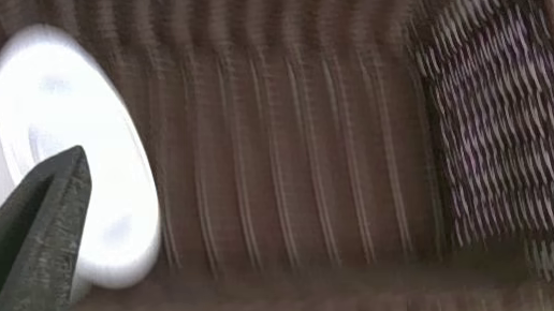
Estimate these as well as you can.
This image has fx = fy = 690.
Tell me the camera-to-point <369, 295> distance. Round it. 0.28 meters
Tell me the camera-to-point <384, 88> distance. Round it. 0.42 meters
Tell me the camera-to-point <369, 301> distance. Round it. 0.28 meters
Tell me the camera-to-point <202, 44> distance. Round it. 0.40 meters
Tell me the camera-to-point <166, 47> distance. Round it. 0.40 meters
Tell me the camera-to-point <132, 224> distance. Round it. 0.31 meters
